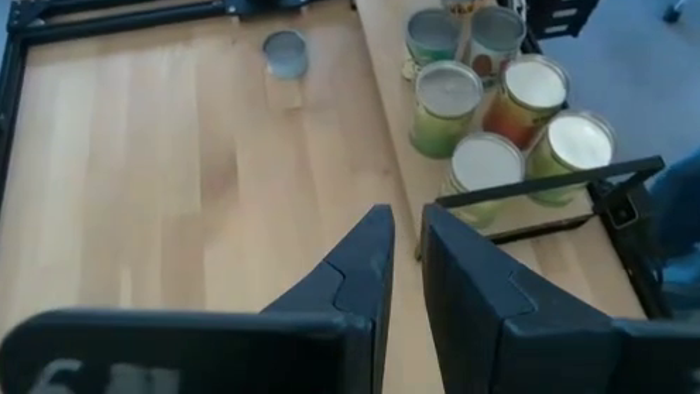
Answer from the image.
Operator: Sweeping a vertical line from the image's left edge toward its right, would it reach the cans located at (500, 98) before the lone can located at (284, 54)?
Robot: no
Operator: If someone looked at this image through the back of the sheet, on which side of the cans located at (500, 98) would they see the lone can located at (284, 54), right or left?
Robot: right
